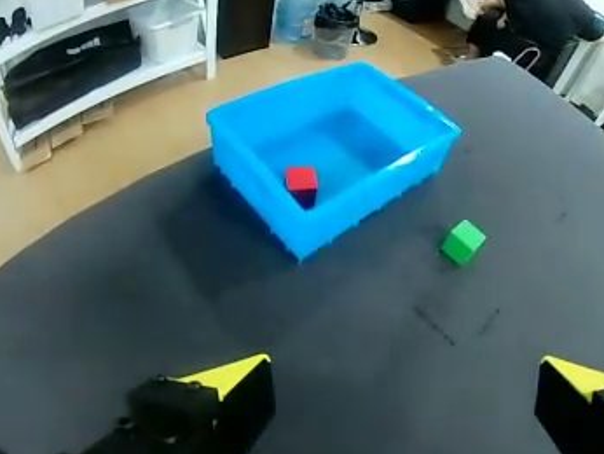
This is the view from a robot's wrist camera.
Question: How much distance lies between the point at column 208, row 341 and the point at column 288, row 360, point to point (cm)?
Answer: Around 6.7 centimetres.

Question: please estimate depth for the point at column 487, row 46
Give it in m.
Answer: Around 1.675 metres.

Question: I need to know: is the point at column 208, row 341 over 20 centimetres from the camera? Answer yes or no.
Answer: Yes.

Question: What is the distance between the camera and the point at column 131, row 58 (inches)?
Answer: Around 58.5 inches.

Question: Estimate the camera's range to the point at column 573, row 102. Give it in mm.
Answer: Around 2252 millimetres.

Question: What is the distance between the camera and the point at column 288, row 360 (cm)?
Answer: Around 28.0 centimetres.

